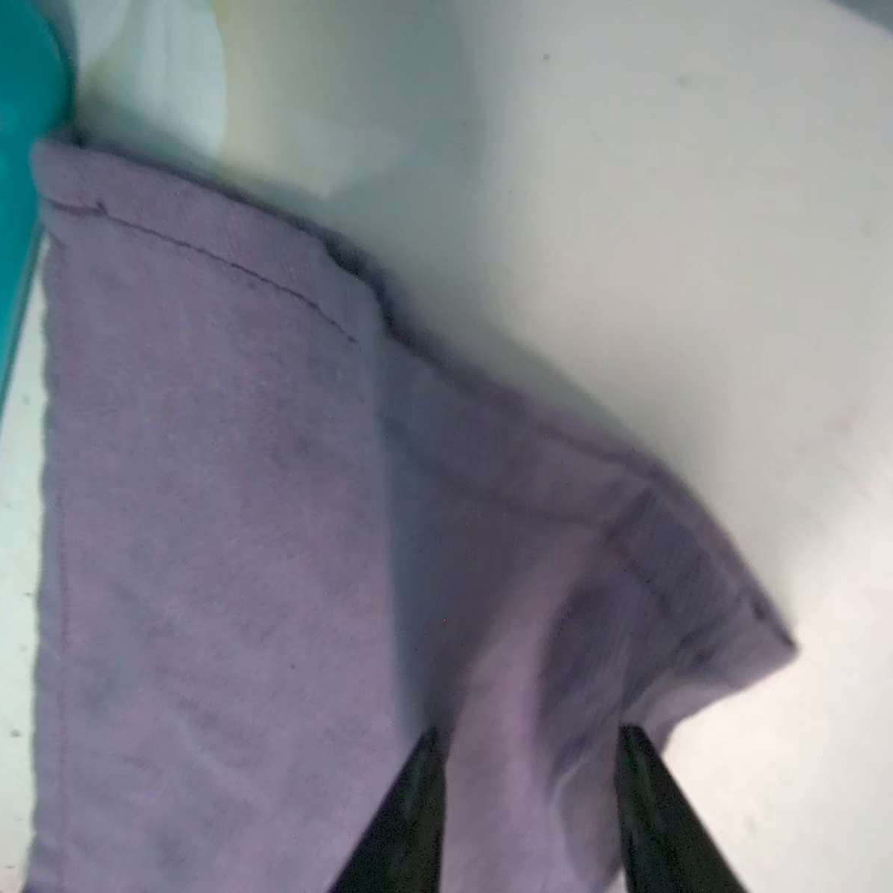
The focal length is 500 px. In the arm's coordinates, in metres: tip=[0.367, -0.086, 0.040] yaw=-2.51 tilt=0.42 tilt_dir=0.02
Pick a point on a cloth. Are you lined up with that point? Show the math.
Cloth: at (347, 550)
Spot straight below the gripper: (555, 661)
Gap right in the image: about -0.053 m
Gap up in the image: about 0.021 m
Image right, in the arm's axes = (cos(yaw), sin(yaw)) = (cos(-2.51), sin(-2.51)) = (-0.807, -0.590)
Image up, in the arm's axes = (-sin(yaw), cos(yaw)) = (0.590, -0.807)
Move = gap right * image right + gap up * image up = -0.053 * (-0.807, -0.590) + 0.021 * (0.590, -0.807) = (0.055, 0.014) m
New position = tip + move = (0.367, -0.086) + (0.055, 0.014) = (0.422, -0.072) m
Distance to move = sqrt(0.055^2 + 0.014^2) = 0.057 m
Lined up (within 0.02 m)? 0.057 >= 0.02, so no
